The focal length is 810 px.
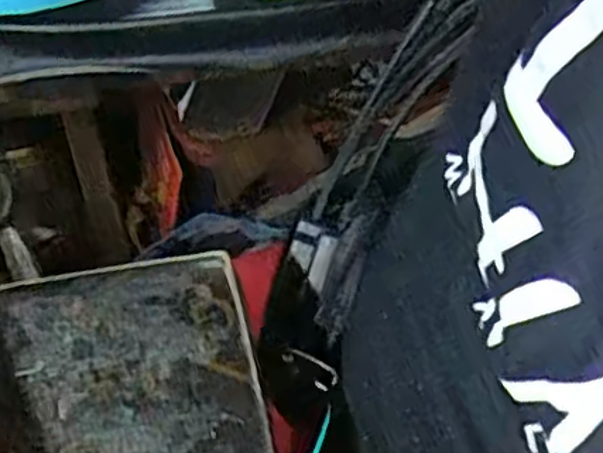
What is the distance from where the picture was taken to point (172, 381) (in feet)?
1.09

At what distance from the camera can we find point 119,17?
613 mm

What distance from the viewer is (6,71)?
23.68 inches

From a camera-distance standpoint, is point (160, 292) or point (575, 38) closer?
point (575, 38)

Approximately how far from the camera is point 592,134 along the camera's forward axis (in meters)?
0.24

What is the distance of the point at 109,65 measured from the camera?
0.62 metres

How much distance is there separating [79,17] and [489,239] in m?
0.43

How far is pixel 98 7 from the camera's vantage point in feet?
1.99

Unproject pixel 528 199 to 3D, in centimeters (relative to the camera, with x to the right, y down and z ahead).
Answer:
(7.2, -0.9, 25.8)

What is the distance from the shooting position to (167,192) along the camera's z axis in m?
1.07

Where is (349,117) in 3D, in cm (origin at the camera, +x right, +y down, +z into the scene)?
(6.0, -13.7, 101.7)

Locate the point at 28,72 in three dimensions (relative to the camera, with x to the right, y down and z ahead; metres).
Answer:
(-0.205, -0.116, 0.607)

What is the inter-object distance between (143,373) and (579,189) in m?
0.19

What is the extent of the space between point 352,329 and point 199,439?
0.11 m

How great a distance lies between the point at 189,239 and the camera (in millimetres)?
988

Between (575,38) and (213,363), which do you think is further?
(213,363)

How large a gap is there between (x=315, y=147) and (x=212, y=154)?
0.448 feet

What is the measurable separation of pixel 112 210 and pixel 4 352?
2.541ft

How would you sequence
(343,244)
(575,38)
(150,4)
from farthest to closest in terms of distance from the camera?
(150,4)
(343,244)
(575,38)

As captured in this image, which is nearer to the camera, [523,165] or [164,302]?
[523,165]

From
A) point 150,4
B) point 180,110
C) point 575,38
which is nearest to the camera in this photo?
point 575,38

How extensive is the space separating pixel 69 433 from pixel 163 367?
4.3 centimetres

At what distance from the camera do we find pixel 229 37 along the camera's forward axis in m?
0.62
